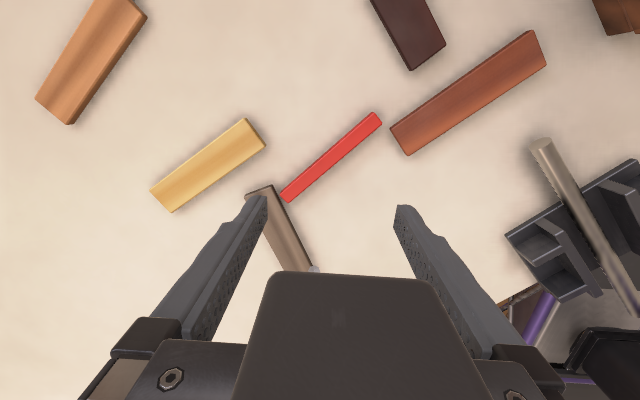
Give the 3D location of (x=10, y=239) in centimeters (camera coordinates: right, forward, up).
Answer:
(-39.3, 33.5, -5.0)

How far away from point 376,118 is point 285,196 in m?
0.123

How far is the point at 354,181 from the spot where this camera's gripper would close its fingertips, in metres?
0.129

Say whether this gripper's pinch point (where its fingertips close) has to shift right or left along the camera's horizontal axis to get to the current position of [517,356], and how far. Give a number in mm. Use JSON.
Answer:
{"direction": "right", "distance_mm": 45}

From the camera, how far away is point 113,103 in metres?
0.266

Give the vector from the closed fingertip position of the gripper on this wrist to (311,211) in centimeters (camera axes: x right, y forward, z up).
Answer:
(-1.7, 13.8, -0.6)

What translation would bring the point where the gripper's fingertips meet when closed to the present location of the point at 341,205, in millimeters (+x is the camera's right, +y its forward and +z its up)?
(18, 134, 1)

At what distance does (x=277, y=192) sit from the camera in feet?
0.979

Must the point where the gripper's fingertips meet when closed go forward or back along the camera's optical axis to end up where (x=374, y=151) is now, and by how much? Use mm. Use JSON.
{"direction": "forward", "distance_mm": 109}

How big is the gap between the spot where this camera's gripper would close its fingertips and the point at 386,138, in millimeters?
139

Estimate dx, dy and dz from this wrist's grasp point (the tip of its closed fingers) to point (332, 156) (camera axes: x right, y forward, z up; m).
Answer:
(0.006, 0.100, 0.052)

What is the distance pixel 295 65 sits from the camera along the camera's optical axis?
247 mm

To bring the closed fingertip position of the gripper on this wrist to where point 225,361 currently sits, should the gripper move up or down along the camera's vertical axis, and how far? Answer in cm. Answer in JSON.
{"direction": "down", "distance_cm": 2.6}

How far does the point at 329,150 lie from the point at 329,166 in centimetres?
1.6

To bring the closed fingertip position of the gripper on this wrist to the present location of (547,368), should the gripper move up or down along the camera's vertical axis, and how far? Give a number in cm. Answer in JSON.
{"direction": "down", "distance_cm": 3.5}

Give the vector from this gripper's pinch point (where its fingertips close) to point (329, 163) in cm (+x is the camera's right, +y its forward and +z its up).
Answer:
(0.3, 10.3, 4.5)

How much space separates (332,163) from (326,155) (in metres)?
0.010

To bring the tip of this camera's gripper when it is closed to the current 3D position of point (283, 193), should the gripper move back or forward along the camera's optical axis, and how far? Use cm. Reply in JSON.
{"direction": "forward", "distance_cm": 11.7}

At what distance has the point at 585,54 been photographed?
0.778ft

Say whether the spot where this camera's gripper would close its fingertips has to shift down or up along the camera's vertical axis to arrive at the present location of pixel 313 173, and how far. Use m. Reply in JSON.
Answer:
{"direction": "up", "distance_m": 0.035}
